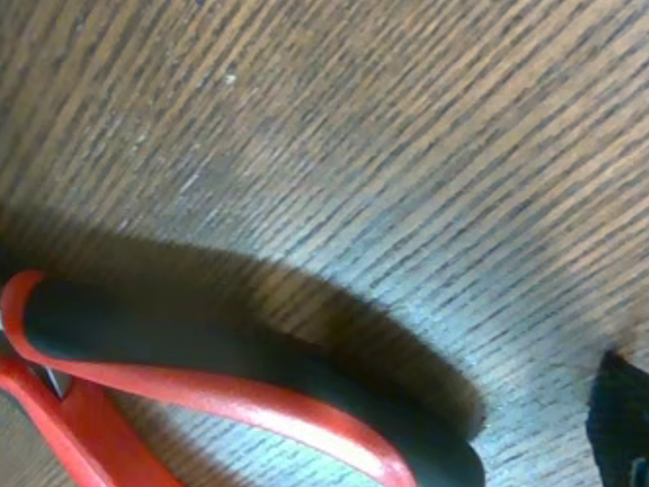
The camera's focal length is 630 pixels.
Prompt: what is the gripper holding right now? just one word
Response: nothing

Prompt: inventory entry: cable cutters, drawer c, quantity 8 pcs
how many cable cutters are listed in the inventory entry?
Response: 8 pcs

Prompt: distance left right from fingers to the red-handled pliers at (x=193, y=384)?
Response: I'd say 1.3 cm to the left.

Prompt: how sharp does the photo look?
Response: a bit soft and blurry

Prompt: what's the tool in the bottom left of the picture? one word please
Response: pliers

